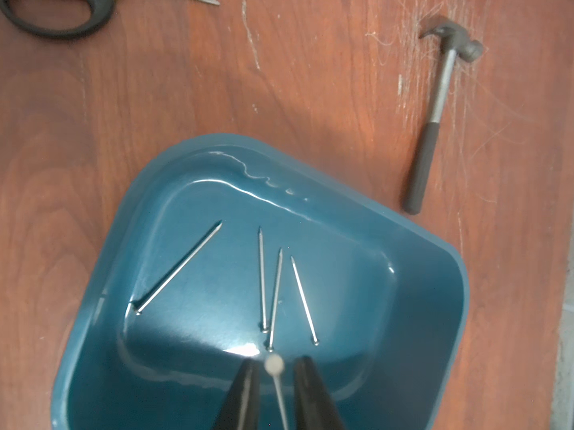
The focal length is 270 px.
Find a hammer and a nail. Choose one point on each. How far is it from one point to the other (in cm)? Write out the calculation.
Hammer: pixel (457, 44), depth ≈ 25.2 cm
Nail: pixel (315, 340), depth ≈ 22.5 cm
Gap across the image ≈ 28.3 cm
Depth gap = 25.2 - 22.5 = 2.7 cm
Straight-line distance = √(gap across the image² + depth gap²) = √(28.3² + 2.7²) = 28.4 cm
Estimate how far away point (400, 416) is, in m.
0.21
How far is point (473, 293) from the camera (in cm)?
30.7
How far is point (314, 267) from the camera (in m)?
0.22
